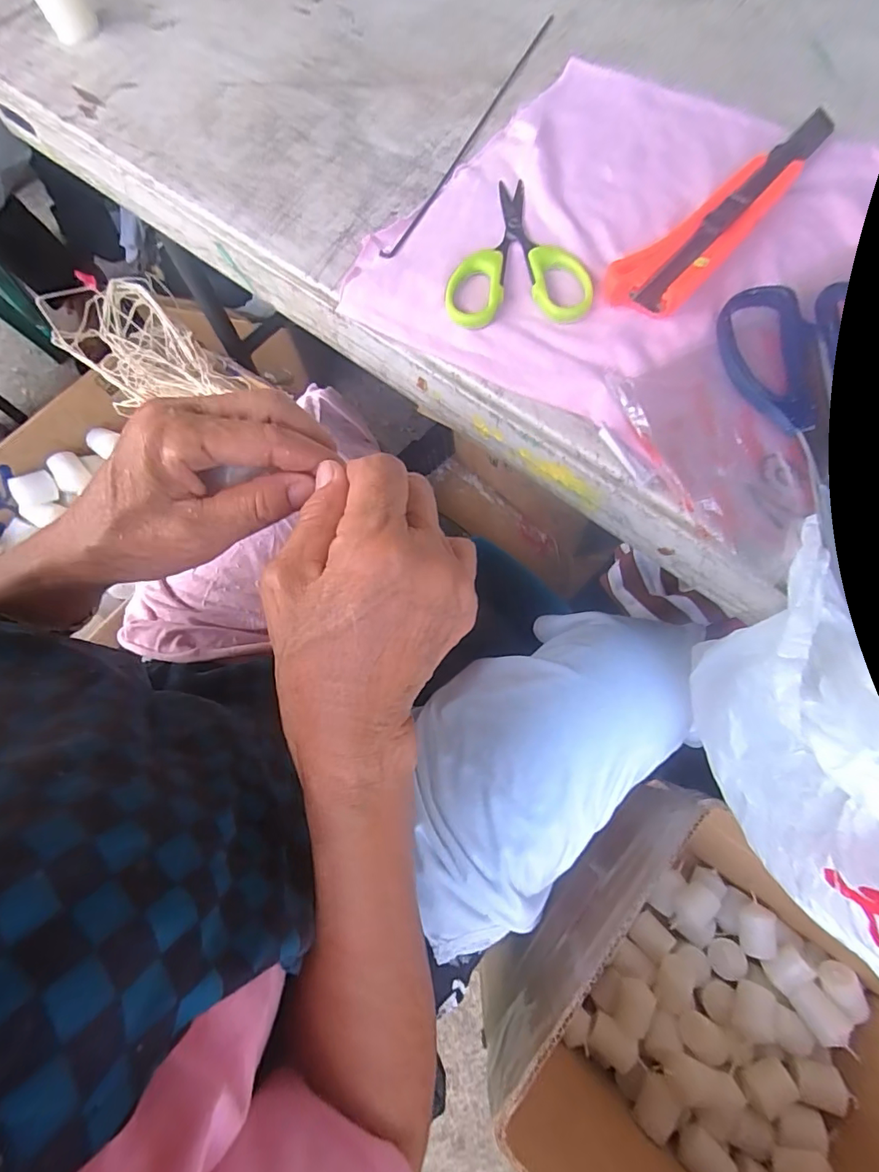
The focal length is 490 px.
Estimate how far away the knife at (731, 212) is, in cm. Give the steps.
Opposite edges: (605, 301), (833, 128)
Physical size across the view ~ 15.8 cm
Size in the image = sqrt((833 - 605)**2 + (301 - 128)**2) = 286 px
Distance = focal length * physical size / size in the image = 490 * 15.8 / 286 = 27.1 cm
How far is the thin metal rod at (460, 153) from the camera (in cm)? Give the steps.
Opposite edges: (551, 24), (384, 258)
Physical size across the view ~ 18.8 cm
Size in the image = sqrt((551 - 384)**2 + (258 - 24)**2) = 287 px
Distance = focal length * physical size / size in the image = 490 * 18.8 / 287 = 32.1 cm
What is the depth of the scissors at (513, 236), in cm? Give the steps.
Opposite edges: (444, 289), (595, 290)
Physical size across the view ~ 8.5 cm
Size in the image = sqrt((595 - 444)**2 + (290 - 289)**2) = 151 px
Distance = focal length * physical size / size in the image = 490 * 8.5 / 151 = 27.6 cm
